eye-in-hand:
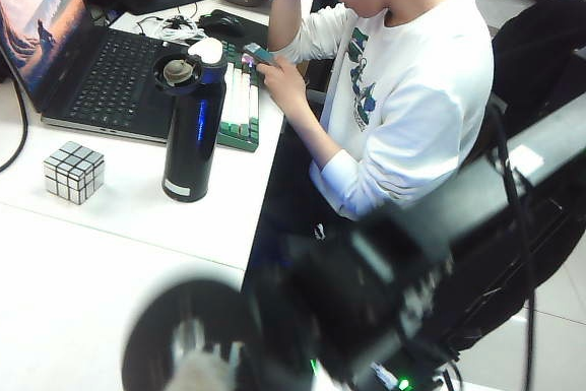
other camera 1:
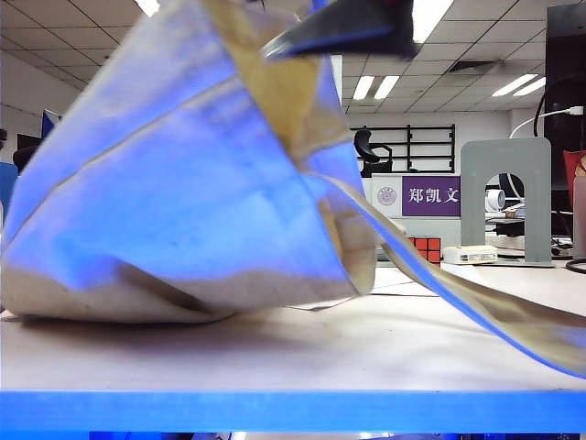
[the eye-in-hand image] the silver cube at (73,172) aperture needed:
0.089 m
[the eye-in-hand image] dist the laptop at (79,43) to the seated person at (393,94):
0.652 m
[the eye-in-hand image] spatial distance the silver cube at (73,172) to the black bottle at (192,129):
0.173 m
